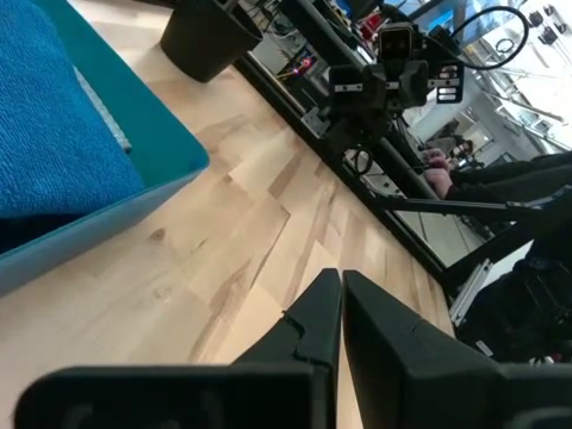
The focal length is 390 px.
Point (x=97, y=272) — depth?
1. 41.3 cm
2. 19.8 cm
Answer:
2
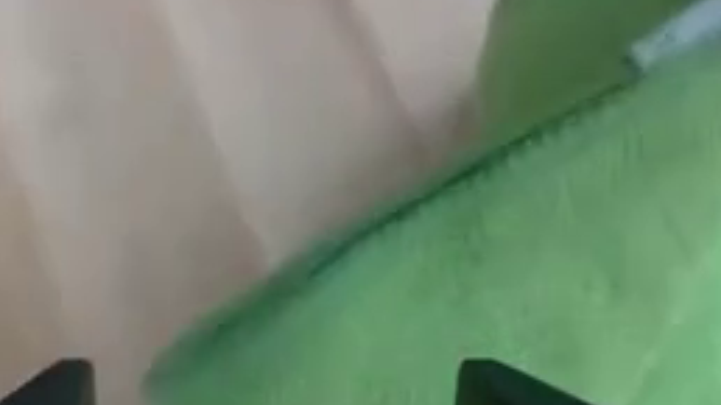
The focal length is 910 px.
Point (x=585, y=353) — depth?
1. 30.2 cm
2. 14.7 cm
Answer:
2
